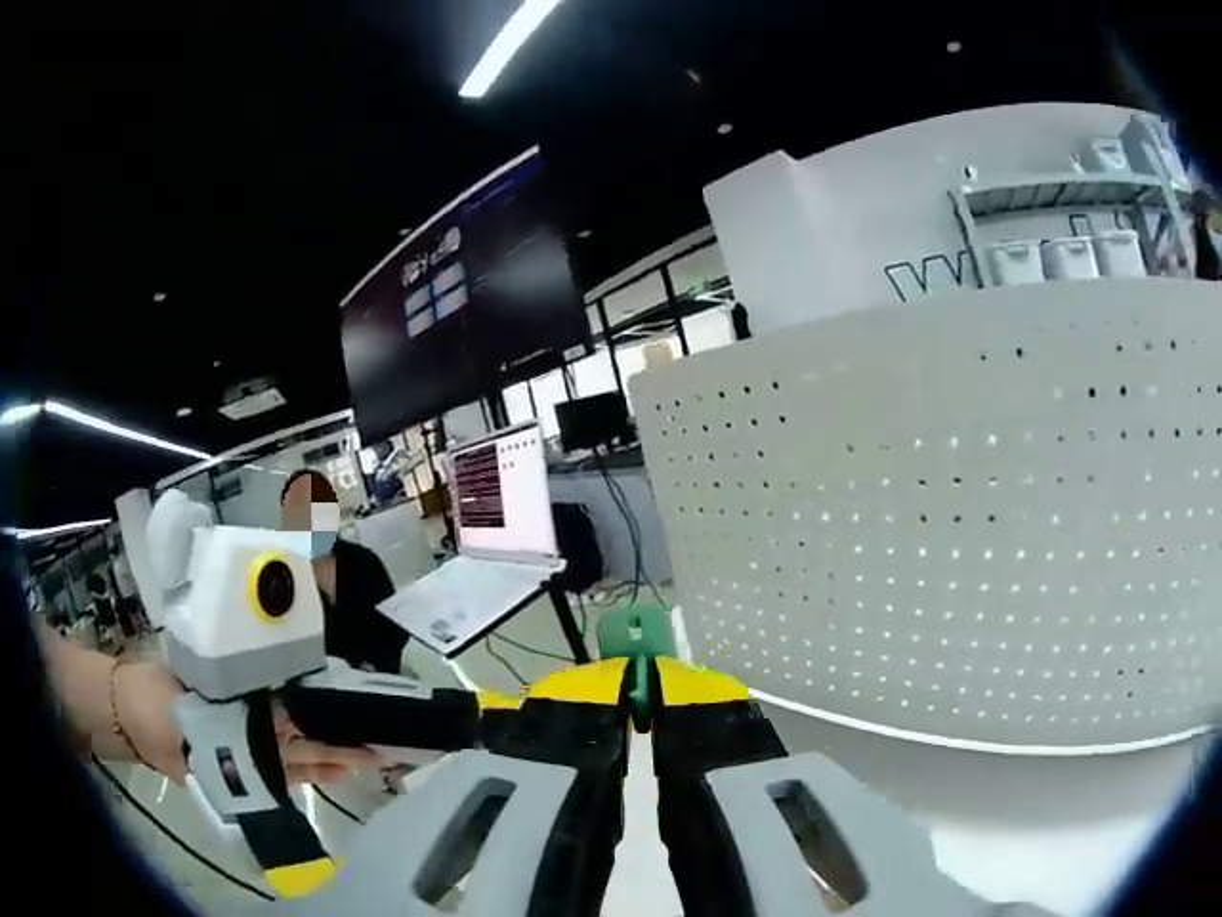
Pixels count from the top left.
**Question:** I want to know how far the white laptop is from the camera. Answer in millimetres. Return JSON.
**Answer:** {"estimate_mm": 731}

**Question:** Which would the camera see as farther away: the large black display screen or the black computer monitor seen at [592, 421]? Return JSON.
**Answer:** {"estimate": "black computer monitor"}

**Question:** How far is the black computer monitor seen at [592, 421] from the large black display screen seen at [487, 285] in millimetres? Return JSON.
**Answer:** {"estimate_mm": 2461}

